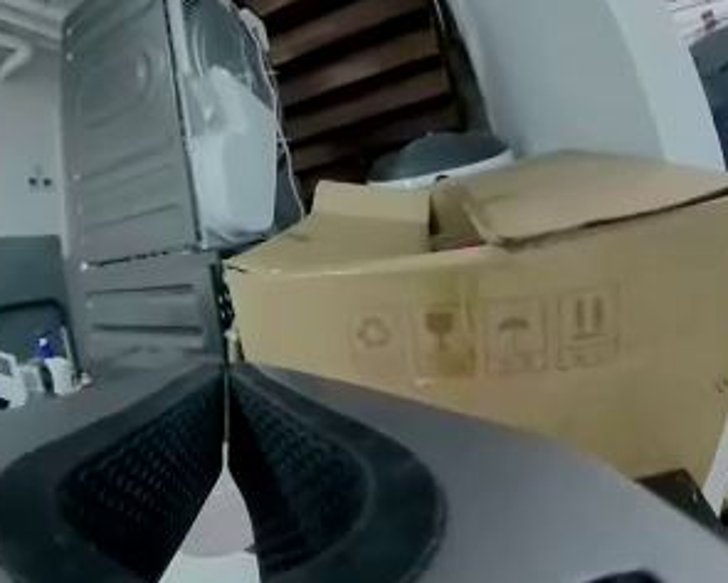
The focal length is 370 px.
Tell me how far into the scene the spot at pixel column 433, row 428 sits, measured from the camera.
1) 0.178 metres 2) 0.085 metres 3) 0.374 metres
2)
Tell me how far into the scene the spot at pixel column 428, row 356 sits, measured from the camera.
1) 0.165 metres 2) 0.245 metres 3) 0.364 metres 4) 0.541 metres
3)
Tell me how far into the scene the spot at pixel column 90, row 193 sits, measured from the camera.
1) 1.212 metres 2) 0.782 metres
2)
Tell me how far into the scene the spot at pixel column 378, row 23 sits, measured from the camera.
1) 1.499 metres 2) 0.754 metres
1)
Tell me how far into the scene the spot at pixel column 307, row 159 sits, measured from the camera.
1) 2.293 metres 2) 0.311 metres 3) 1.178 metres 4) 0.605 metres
1)
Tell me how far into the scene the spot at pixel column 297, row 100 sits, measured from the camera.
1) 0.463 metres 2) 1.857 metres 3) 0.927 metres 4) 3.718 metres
2)
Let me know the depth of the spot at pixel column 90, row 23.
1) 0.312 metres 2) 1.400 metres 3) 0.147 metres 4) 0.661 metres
4)
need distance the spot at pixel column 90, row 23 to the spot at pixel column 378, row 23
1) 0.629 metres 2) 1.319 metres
2)
